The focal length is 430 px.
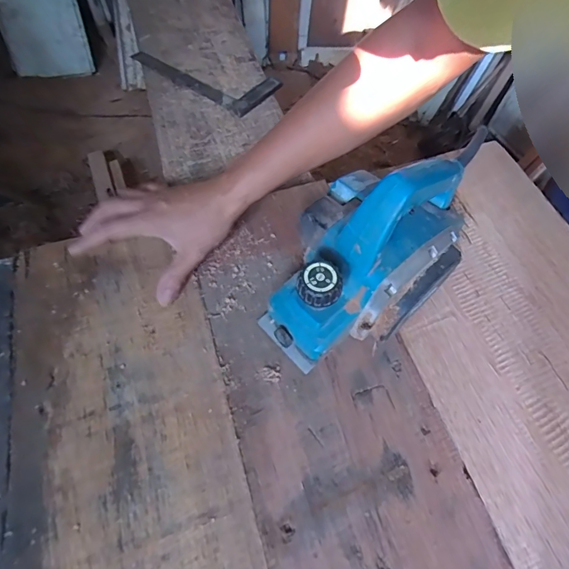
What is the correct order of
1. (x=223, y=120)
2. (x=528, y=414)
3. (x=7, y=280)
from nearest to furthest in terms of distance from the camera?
(x=528, y=414) → (x=7, y=280) → (x=223, y=120)

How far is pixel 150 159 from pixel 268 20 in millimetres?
908

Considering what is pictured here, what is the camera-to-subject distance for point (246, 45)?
0.74 m

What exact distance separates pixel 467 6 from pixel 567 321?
0.36 metres

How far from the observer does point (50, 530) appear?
386 mm

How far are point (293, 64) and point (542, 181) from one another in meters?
1.16

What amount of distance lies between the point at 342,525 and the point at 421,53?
41.7 cm

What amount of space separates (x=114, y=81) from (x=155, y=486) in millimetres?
1697

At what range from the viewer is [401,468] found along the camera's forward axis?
40.5cm

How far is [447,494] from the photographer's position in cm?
39.8

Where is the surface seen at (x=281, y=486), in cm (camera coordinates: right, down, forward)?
(-0.1, 17.2, 40.2)

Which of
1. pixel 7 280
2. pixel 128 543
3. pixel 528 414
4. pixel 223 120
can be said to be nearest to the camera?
pixel 128 543

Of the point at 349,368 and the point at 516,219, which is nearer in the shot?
the point at 349,368

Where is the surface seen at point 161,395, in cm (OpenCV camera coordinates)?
(-11.6, 10.3, 43.6)

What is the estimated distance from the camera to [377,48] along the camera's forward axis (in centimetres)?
37.3

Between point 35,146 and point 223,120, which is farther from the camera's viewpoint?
point 35,146

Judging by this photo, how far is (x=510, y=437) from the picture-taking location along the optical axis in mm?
417

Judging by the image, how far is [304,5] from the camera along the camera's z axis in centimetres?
171.2

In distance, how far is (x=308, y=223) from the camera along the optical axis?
43.6 centimetres

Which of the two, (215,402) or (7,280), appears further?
(7,280)

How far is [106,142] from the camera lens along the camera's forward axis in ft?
4.53

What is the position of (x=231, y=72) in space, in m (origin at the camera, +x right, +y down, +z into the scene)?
(-0.092, -0.371, 0.712)

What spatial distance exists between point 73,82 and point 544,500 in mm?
1815
